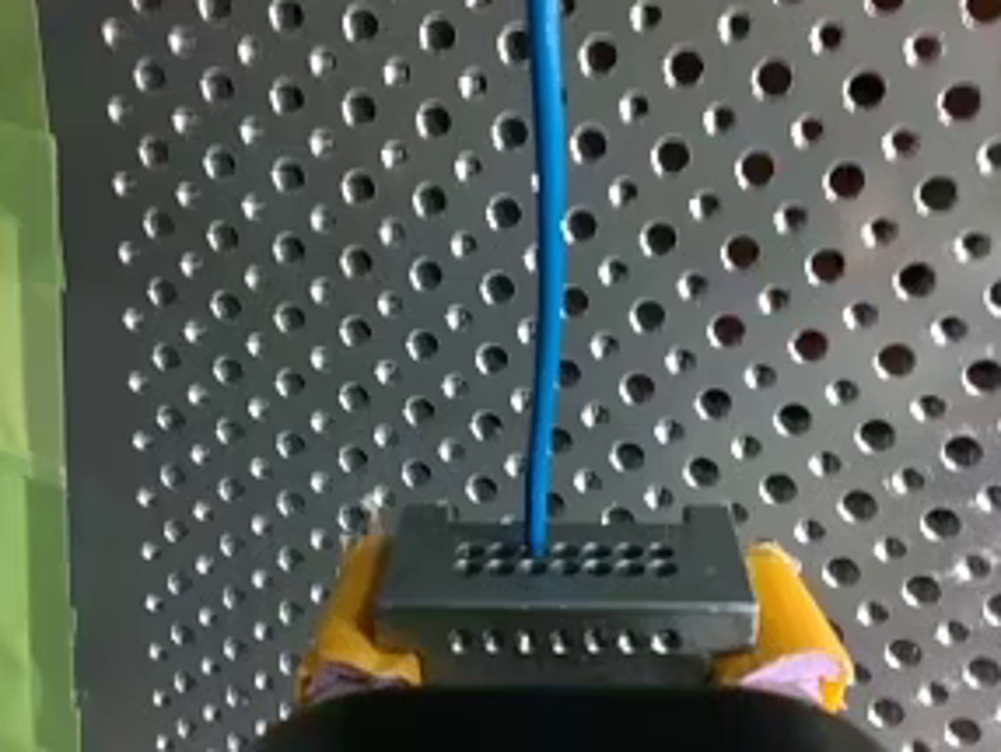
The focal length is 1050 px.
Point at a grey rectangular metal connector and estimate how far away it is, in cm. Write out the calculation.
Pixel: (621, 610)
Opposite edges: (379, 594), (750, 594)
Span in pixels = 750 − 379 = 371 px
Real span ≈ 4.1 cm
Depth = focal length × real span ÷ span in pixels = 1050 × 4.1 ÷ 371 = 11.6 cm
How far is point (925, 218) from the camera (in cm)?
23.9
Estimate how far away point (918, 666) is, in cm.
28.3
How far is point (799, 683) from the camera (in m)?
0.12
